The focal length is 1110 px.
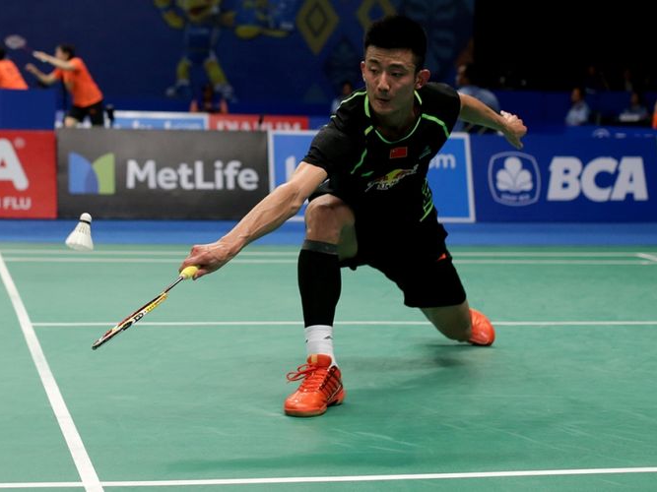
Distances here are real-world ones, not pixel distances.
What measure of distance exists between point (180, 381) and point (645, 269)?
4.64 metres

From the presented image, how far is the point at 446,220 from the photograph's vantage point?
1031cm

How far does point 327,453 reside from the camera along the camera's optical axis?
3.40m

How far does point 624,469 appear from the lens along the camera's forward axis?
3.28 meters

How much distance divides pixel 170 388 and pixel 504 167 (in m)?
6.74

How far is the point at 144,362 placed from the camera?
184 inches

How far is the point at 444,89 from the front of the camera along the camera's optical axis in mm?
4345

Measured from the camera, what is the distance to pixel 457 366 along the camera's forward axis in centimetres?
474

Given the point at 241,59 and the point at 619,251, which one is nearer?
the point at 619,251

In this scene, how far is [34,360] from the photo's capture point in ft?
15.2

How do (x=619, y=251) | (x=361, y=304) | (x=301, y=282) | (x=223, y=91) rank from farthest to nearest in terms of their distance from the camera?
(x=223, y=91), (x=619, y=251), (x=361, y=304), (x=301, y=282)

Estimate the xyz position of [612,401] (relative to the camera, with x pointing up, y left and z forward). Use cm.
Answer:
(-58, -105, 412)

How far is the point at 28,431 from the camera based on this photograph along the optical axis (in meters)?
3.56

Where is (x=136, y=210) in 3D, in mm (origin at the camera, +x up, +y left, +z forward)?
(324, 1732, 10024)

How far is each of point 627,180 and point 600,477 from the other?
785 cm

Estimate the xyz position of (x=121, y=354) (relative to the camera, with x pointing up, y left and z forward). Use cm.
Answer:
(-47, 90, 482)

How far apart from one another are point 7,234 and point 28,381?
538cm

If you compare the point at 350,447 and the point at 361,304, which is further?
the point at 361,304

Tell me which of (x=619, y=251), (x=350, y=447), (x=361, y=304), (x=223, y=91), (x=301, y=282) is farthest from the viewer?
(x=223, y=91)

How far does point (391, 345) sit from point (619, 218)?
5994 millimetres

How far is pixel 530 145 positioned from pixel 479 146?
0.48 meters

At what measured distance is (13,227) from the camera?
9685 mm
